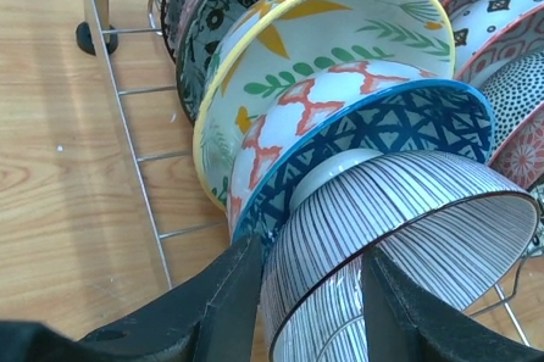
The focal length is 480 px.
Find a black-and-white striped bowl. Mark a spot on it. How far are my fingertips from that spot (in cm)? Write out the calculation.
Where the fingertips would meet: pixel (311, 252), depth ≈ 14.9 cm
Black-and-white striped bowl: pixel (443, 230), depth ≈ 19.8 cm
Forward = object depth − fingertip depth = 19.8 − 14.9 = 4.9 cm
Right of the fingertips ≈ 5.5 cm
Down from the fingertips ≈ -0.3 cm
Straight-line distance = √(forward² + right² + down²) = √(4.9² + 5.5² + (-0.3)²) = 7.4 cm
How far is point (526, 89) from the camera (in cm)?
20.6
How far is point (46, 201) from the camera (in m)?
0.24
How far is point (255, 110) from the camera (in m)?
0.23
